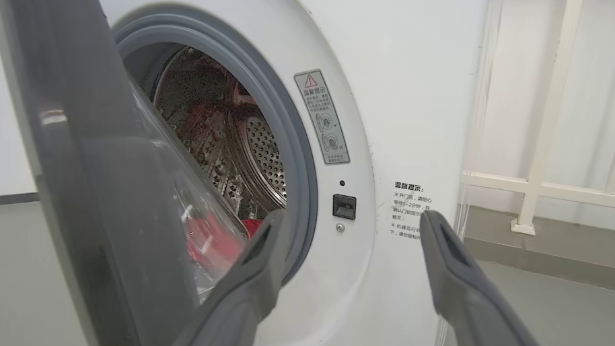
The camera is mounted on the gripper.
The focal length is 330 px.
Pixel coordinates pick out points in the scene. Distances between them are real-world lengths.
Checking: how far is the point at <145, 6> from the point at <420, 120>?
around 30.0 centimeters
From the camera's point of view, which is nearer: the point at <145, 6> or the white railing located at <556, 93>?
the point at <145, 6>
Find the depth of the point at <456, 158>.
around 22.6 centimeters
I'd like the distance from the camera to the point at <420, 120>.
around 23.2 centimeters
Calculate the distance from the point at <338, 289> to the white railing located at <556, 93>.
around 99.5 centimeters
camera to the point at <585, 34> distance pls
around 94.7 centimeters
I need the actual distance from the point at <456, 158> to the point at <585, 34>, not the on-screen one.
around 112.9 centimeters
